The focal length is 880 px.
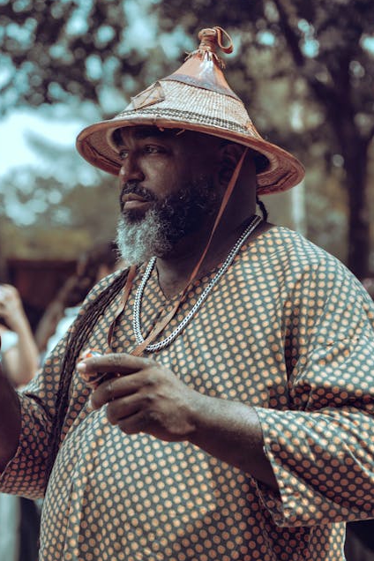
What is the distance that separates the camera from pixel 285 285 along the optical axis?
2.22m

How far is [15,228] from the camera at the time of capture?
3973cm

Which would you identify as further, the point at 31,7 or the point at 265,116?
the point at 265,116

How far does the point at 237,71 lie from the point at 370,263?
313 cm

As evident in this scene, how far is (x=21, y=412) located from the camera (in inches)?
99.5

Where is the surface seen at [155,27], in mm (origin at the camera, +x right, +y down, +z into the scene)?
(-389, -3138, 10918)

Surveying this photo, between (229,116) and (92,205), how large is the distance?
41.7 m

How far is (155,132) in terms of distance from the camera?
2.53 m

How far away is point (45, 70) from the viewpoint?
34.8 ft

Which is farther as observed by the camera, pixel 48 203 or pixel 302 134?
pixel 48 203

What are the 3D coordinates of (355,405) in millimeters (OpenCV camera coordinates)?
(383, 283, 1983)

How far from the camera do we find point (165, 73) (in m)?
11.3

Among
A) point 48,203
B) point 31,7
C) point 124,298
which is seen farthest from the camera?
point 48,203

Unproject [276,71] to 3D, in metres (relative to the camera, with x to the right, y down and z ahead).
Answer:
(1.13, -2.62, 11.06)

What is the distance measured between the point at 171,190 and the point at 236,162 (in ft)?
0.81

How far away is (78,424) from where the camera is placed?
243 centimetres

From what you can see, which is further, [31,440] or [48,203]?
[48,203]

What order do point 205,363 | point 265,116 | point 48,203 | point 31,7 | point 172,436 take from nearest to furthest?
point 172,436
point 205,363
point 31,7
point 265,116
point 48,203

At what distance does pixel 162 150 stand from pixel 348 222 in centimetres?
925

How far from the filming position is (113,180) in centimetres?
2557

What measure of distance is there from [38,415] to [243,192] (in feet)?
2.95

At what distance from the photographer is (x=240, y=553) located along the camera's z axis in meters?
2.04

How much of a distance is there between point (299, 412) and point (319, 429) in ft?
0.21
